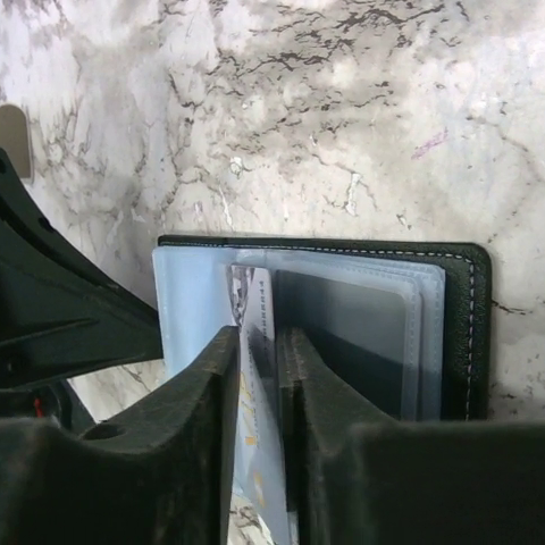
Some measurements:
In this image, the card holder at (459, 258) sits on the gripper's right.
